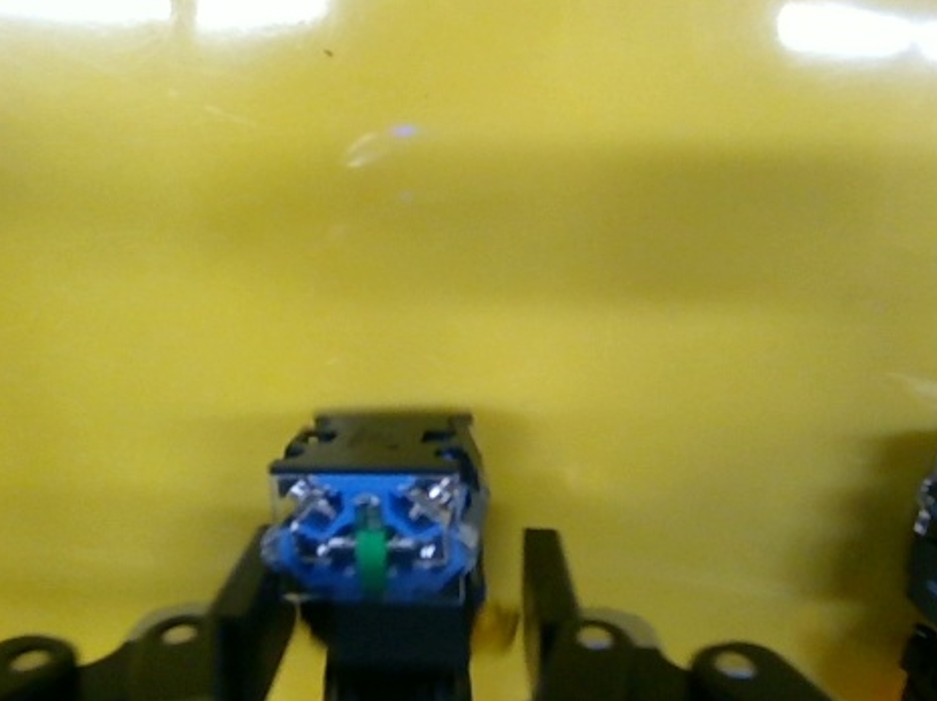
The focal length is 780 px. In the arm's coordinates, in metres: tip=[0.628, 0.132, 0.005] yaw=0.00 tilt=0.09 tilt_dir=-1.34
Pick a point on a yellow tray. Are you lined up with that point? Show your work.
Yellow tray: at (657, 137)
Going straight down, the gripper lands at: (413, 570)
Offset right in the picture ≈ 0.050 m
Offset up in the picture ≈ 0.089 m
Picture right, in the arm's axes = (cos(yaw), sin(yaw)) = (cos(0.00), sin(0.00)) = (1.000, 0.000)
Picture up, in the arm's axes = (-sin(yaw), cos(yaw)) = (0.000, 1.000)
Move = offset right × picture right + offset up × picture up = 0.050 × (1.000, 0.000) + 0.089 × (0.000, 1.000) = (0.050, 0.089) m
New position = tip + move = (0.628, 0.132) + (0.050, 0.089) = (0.678, 0.221) m
Distance to move = √(0.050² + 0.089²) = 0.102 m
Lined up (within 0.02 m)? 0.102 ≥ 0.02, so no
